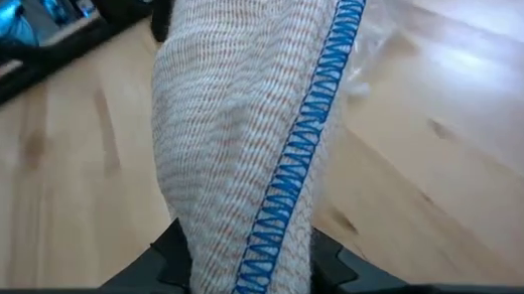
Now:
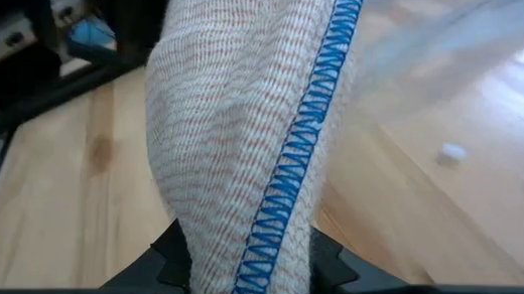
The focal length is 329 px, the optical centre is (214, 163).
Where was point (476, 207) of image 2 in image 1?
[386, 147]
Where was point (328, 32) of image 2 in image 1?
moved
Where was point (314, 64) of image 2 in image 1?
moved
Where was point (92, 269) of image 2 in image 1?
[23, 268]
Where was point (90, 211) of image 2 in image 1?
[22, 211]
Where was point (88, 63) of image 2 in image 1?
[20, 64]
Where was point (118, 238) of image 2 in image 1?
[50, 232]
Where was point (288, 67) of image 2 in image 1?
moved
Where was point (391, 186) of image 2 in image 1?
hidden
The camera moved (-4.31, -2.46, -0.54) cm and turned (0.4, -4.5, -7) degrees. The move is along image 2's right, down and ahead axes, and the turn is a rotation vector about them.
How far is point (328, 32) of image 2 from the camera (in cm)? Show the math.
Same point in image 1: it moved, so can't triangulate
Depth by eye: about 7.2 cm
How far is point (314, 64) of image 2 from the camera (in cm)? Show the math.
Same point in image 1: it moved, so can't triangulate
Depth by eye: about 7.1 cm
